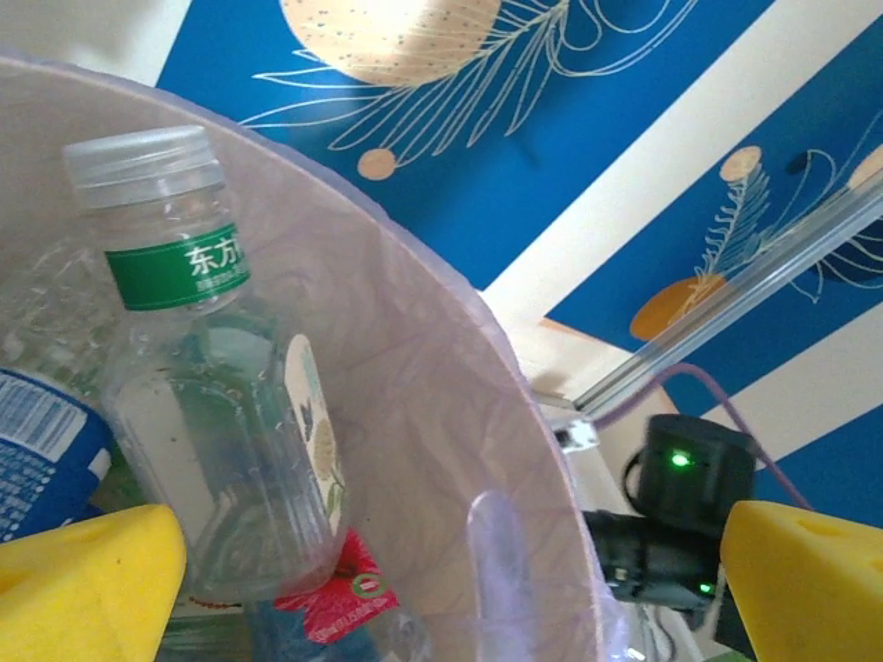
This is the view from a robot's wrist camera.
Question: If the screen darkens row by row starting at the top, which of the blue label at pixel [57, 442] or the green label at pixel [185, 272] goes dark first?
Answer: the green label

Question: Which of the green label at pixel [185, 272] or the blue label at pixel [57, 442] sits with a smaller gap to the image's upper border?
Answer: the green label

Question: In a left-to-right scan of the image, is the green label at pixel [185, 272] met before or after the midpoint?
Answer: before

